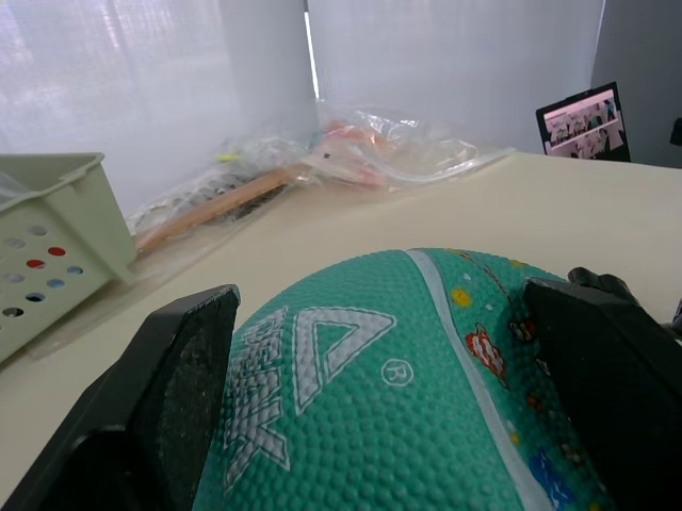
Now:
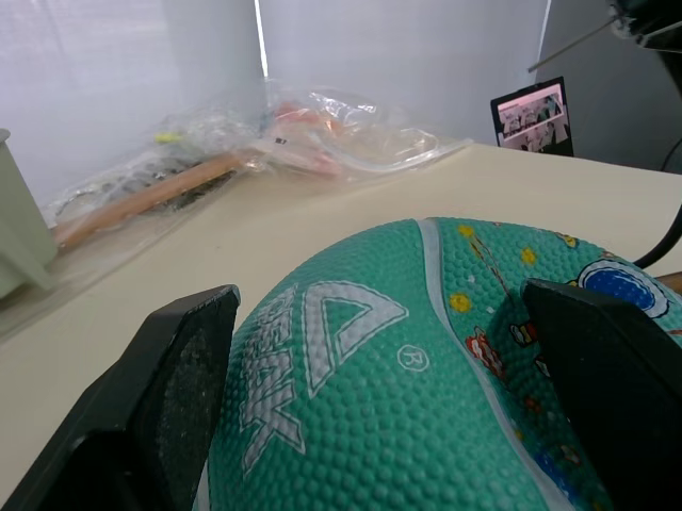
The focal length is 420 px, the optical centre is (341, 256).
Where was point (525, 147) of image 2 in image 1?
[575, 154]
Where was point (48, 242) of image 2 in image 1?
[130, 247]
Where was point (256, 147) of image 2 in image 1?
[305, 162]
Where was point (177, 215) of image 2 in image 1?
[235, 224]
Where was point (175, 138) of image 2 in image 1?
[234, 157]
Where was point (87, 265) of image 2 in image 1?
[161, 267]
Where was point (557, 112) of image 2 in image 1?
[611, 118]
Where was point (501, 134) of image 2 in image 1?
[548, 143]
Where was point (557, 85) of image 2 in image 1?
[610, 91]
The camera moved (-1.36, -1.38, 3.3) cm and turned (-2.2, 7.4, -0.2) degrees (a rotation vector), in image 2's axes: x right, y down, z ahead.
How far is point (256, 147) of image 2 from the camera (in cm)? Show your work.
Same point in image 1: (305, 162)
Lens distortion: small
Without the rotation = (305, 162) rotated by (2.2, -7.4, 0.2) degrees = (249, 143)
Disparity in x = 249 - 256 = -7 px, too small to triangulate
Estimated depth: about 50.4 cm
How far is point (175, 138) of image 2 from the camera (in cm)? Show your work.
Same point in image 1: (234, 157)
Lens distortion: small
Without the rotation = (234, 157) rotated by (2.2, -7.4, 0.2) degrees = (173, 135)
Disparity in y = 135 - 138 = -3 px, too small to triangulate
Estimated depth: about 56.4 cm
